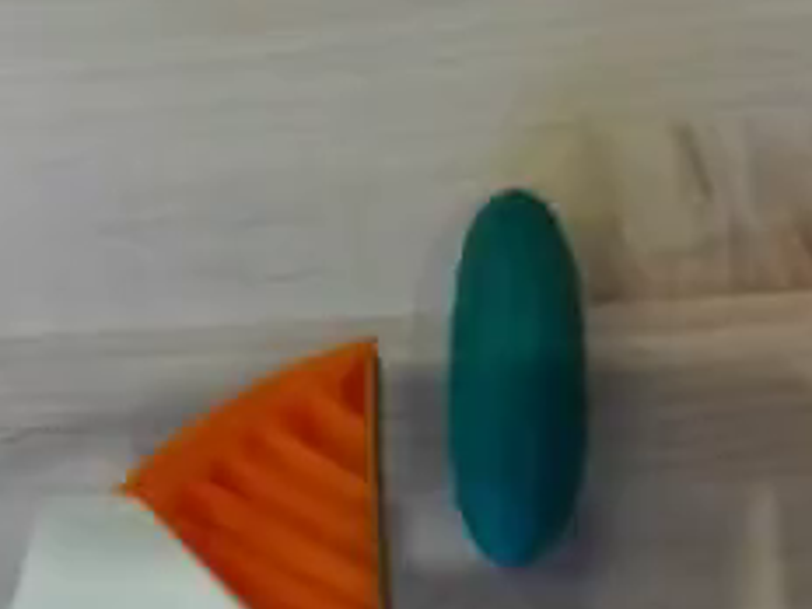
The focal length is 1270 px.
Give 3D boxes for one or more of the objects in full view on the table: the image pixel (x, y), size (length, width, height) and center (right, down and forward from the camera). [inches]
- green cucumber: [516, 372], [3.4, 1.2, 1.4], [1.0, 0.7, 12.2] in

